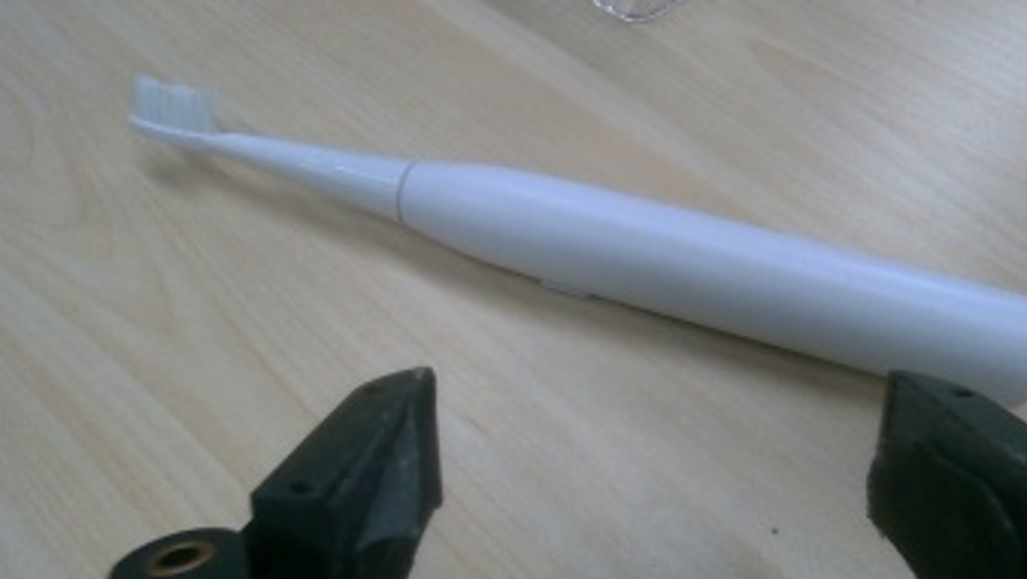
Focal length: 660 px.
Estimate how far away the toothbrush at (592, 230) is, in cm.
15.6
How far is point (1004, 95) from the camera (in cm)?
21.5
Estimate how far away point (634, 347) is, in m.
0.16
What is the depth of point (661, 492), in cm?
14.1
